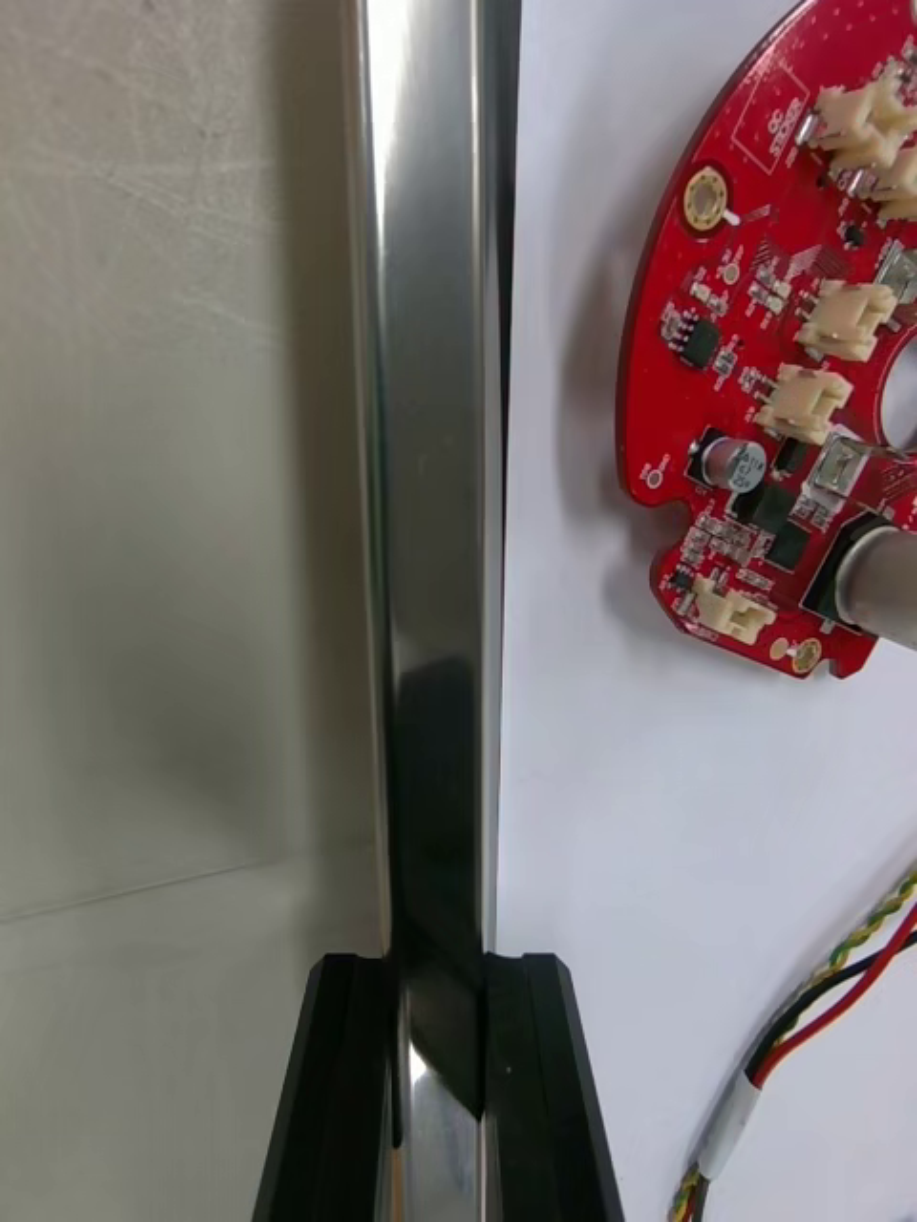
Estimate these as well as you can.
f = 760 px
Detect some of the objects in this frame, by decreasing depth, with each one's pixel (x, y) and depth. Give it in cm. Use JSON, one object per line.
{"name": "multicolored wire bundle", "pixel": [776, 1043], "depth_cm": 16.4}
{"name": "red circuit board", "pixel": [747, 231], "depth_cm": 9.9}

